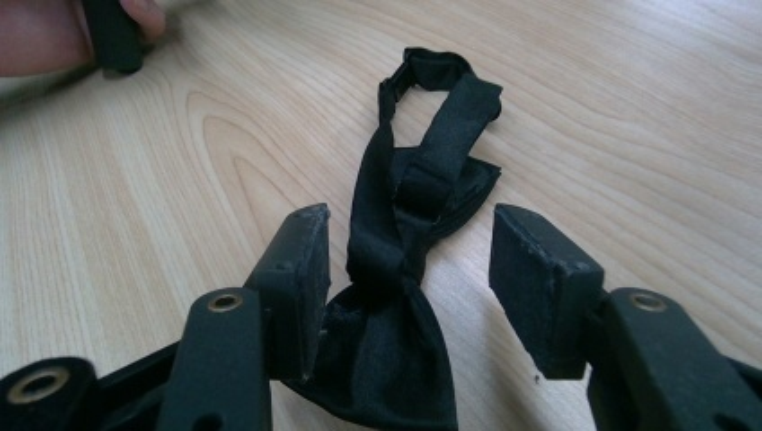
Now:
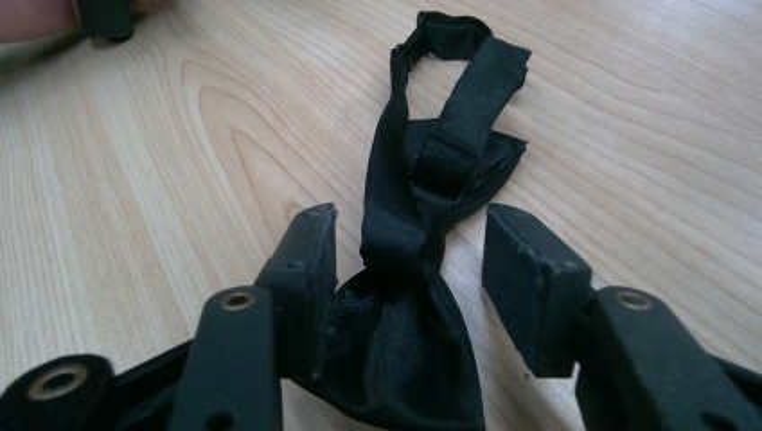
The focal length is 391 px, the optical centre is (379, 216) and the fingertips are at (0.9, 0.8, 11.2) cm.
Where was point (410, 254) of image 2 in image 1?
[391, 271]
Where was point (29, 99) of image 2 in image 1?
[44, 127]
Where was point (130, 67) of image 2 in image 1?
[138, 97]
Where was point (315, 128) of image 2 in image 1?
[309, 154]
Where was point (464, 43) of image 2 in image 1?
[447, 76]
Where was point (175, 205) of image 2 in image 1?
[180, 226]
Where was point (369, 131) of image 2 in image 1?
[359, 157]
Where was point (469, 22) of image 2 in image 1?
[451, 57]
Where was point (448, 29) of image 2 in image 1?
[432, 64]
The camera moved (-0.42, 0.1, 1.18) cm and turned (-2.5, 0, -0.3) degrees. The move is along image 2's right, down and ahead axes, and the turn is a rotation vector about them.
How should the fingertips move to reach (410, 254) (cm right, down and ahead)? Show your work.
Match in image 1: (391, 271)
Lens distortion: small
With the camera's turn undone = (391, 271) rotated by (2.5, 0, 0.3) degrees = (391, 254)
Disparity in x = 391 − 410 = -19 px
Pixels from centre = 391 − 379 = 12 px
Depth = (focal length × move right − pixels from centre × move ahead) ÷ disparity = (391 × (-0.42) − 12 × 1.18) ÷ (-19) = (-164.22 − 14.16) ÷ (-19) = -178.38 ÷ (-19) = 9.4 cm
Right of the camera = (x − centre x) × depth ÷ focal length = (410 − 379) × 9.4 ÷ 391 = 0.7 cm
Down from the camera = (y − centre y) × depth ÷ focal length = (254 − 216) × 9.4 ÷ 391 = 0.9 cm
From the fingertips = (right, down, depth) − fingertips = (0.7, 0.9, 9.4) − (0.9, 0.8, 11.2) = (-0.2, 0.1, -1.8) cm
Between the fingers? yes
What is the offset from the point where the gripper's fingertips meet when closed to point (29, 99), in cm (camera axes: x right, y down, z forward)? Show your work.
Match in image 1: (44, 127)
Lens distortion: small
With the camera's turn undone = (44, 127) rotated by (2.5, 0, 0.3) degrees = (41, 107)
Disparity in x = 41 − 29 = 12 px
Pixels from centre = 41 − 379 = -338 px
Depth = (focal length × move right − pixels from centre × move ahead) ÷ disparity = (391 × (-0.42) − (-338) × 1.18) ÷ 12 = (-164.22 − (-398.84)) ÷ 12 = 234.62 ÷ 12 = 19.6 cm
Right of the camera ≈ -17.7 cm
Down from the camera ≈ -5.9 cm
From the fingertips = (right, down, depth) − fingertips = (-17.7, -5.9, 19.6) − (0.9, 0.8, 11.2) = (-18.6, -6.7, 8.4) cm
Between the fingers? no
